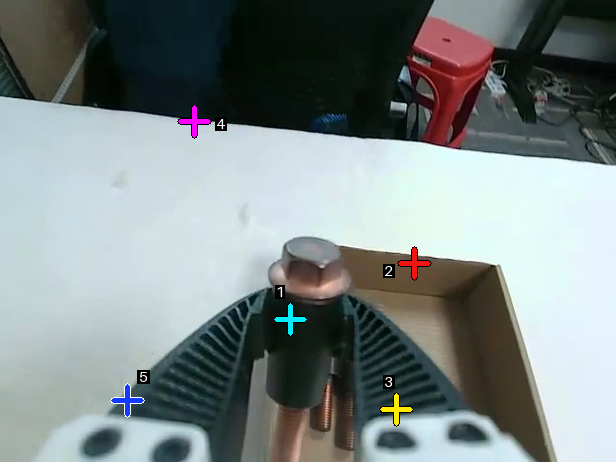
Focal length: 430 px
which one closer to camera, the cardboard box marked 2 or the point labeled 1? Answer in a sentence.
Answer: It looks like the point labeled 1 is nearer.
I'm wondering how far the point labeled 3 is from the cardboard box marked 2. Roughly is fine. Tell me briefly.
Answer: Roughly 23 cm in a straight line.
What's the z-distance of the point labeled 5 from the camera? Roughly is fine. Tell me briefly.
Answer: About 8 cm from the camera.
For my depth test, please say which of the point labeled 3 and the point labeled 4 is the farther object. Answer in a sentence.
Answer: I think the point labeled 4.
